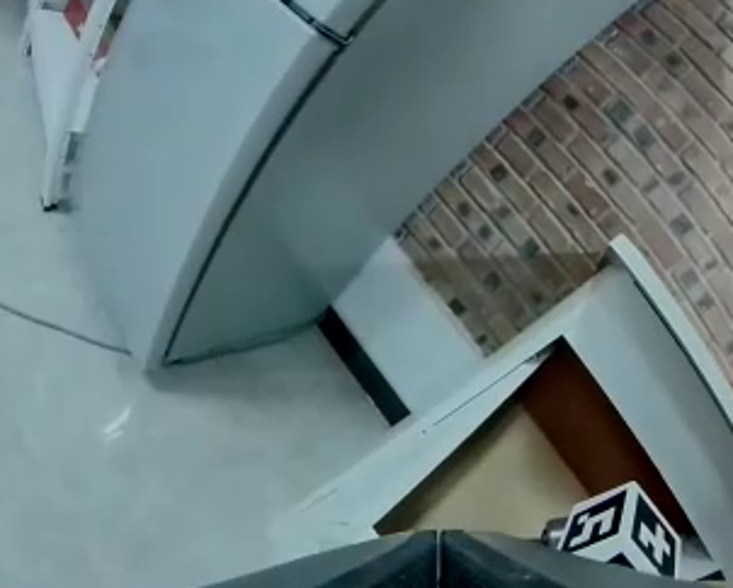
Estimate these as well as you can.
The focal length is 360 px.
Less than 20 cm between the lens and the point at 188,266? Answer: no
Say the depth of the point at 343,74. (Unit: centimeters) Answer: approx. 44.4 cm
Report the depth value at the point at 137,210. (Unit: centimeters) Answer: approx. 58.6 cm
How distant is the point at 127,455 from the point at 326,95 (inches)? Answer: approx. 27.5 in
